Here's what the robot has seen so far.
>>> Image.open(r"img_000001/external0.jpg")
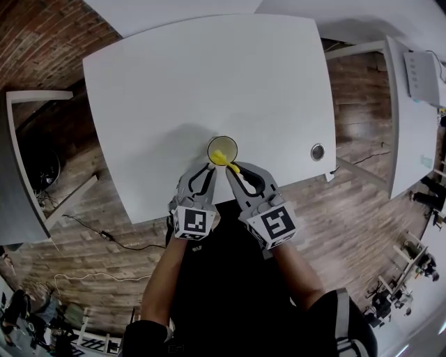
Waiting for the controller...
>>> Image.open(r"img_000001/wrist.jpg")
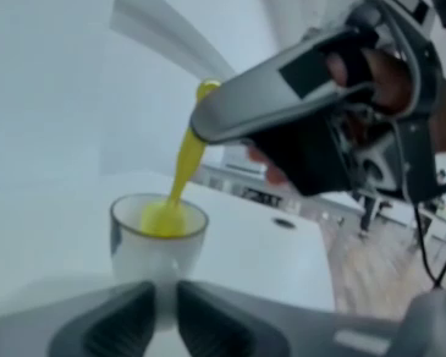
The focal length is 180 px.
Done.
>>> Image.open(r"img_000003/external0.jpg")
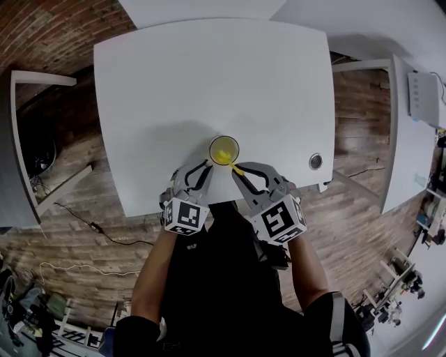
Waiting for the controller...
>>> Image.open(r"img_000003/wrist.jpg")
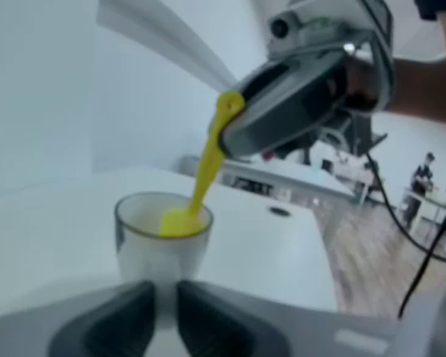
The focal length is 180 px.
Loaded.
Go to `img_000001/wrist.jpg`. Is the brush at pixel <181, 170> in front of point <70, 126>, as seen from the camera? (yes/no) Yes
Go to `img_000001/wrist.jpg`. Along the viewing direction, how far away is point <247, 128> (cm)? 9.5
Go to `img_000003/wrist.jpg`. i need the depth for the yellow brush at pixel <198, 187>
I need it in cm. 13.4
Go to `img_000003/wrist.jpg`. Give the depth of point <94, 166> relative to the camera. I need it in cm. 62.3
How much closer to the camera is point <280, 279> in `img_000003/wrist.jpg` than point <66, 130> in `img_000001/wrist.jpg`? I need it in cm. 12.8
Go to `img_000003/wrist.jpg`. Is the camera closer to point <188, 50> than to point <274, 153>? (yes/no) No
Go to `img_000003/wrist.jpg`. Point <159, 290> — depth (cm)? 8.9
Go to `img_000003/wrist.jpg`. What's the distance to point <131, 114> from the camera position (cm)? 76.0
